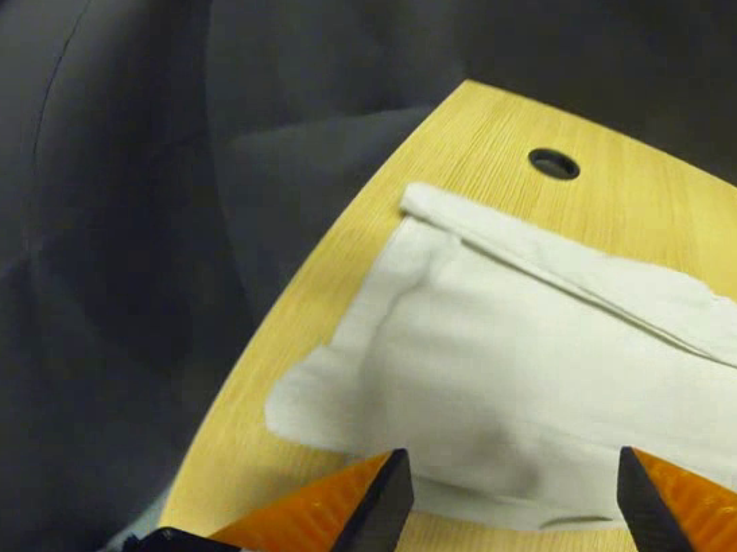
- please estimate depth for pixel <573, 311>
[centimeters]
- 26.8 centimeters
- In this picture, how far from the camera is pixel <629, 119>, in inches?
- 16.2 inches
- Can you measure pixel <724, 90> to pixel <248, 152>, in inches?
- 21.7 inches
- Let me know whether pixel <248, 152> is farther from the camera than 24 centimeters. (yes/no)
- yes
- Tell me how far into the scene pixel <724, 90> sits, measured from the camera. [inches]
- 12.2 inches
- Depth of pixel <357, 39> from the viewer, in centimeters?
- 42.9 centimeters
